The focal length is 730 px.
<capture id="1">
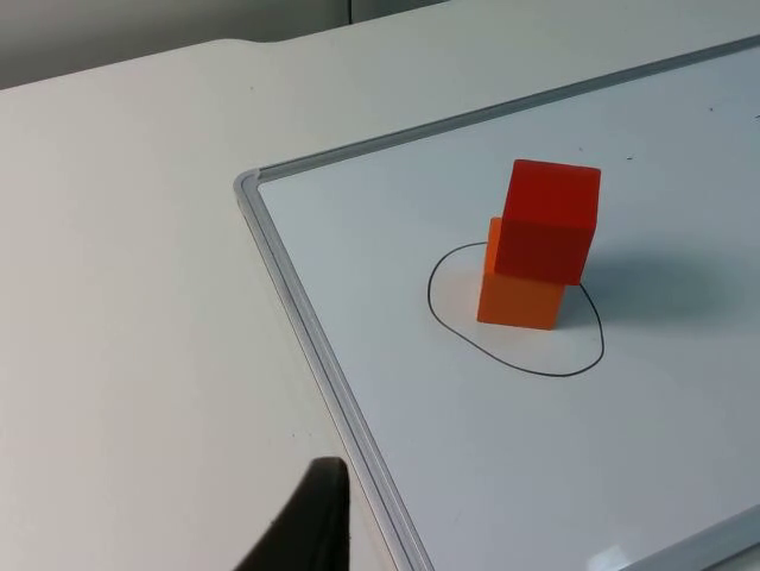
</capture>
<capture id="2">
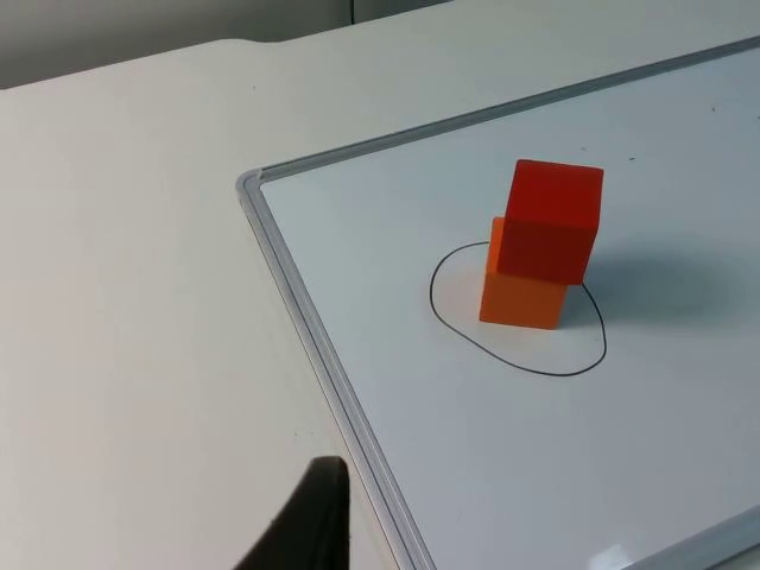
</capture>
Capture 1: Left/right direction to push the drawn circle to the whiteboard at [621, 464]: right.
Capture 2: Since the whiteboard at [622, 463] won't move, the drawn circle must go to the right in the image to meet it.
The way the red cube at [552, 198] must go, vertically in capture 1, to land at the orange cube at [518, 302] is down.
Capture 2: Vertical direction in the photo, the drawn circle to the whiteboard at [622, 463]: down.
